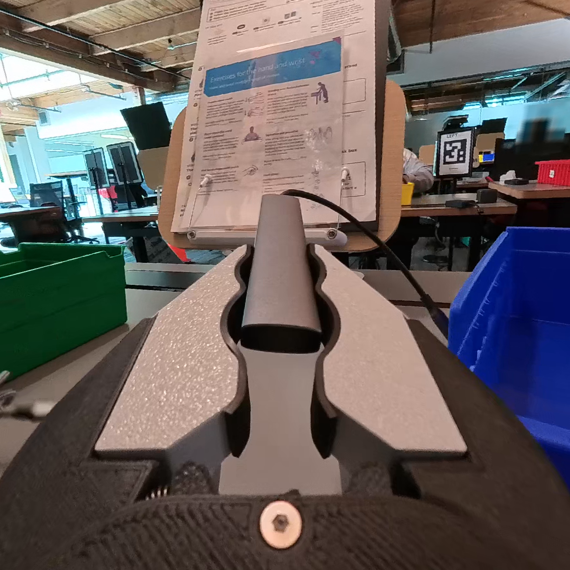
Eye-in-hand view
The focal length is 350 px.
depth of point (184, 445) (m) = 0.06
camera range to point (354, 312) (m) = 0.10
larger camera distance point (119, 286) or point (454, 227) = point (454, 227)
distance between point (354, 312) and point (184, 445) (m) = 0.05
